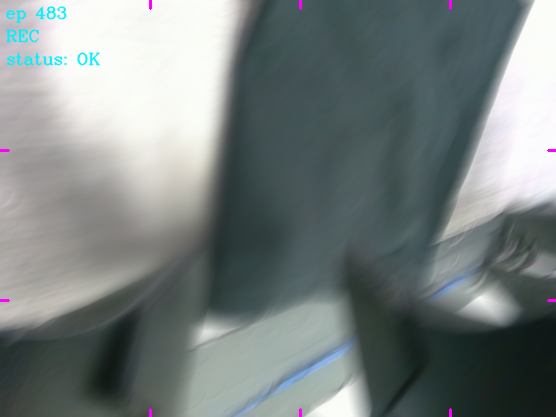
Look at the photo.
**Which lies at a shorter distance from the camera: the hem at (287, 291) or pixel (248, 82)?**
Pixel (248, 82).

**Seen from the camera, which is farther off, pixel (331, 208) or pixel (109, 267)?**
Pixel (331, 208).

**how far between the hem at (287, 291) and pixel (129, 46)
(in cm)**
Roughly 13.5 centimetres.

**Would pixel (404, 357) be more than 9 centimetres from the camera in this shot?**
No.

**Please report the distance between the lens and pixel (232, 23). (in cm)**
Roughly 12.5 centimetres.

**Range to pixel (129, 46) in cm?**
Roughly 10.8 centimetres.

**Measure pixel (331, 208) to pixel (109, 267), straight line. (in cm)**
Roughly 11.3 centimetres.

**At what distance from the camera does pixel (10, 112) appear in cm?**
Roughly 9.7 centimetres.

